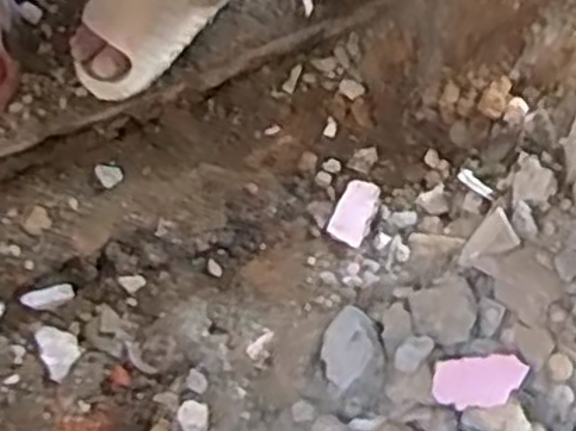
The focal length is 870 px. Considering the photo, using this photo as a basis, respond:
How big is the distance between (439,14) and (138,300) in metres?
0.511

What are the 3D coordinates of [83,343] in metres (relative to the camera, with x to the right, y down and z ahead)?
(-0.258, 0.161, 1.099)

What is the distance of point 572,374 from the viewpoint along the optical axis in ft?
3.122

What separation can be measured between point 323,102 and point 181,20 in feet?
0.721

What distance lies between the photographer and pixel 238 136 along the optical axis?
42.86 inches

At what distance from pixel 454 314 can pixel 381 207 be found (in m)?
0.186

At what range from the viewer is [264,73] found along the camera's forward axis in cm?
107.2

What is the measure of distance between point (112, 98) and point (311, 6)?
0.840ft

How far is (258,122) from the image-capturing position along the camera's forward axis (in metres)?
1.090

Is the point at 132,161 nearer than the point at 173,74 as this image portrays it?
No

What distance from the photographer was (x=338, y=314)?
1.031 metres

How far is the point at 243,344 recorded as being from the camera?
3.463 feet

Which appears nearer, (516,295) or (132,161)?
(516,295)

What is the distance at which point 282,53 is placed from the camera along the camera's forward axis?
1066 mm

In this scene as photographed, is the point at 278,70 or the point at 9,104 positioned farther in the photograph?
the point at 278,70

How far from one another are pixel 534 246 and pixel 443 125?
201mm

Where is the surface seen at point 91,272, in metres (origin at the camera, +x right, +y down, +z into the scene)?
(-0.248, 0.072, 1.099)

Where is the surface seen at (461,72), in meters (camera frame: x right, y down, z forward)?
(0.217, -0.180, 1.076)

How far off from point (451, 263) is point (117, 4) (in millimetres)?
473

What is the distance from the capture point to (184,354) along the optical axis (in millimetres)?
1065

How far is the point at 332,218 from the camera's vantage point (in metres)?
1.090
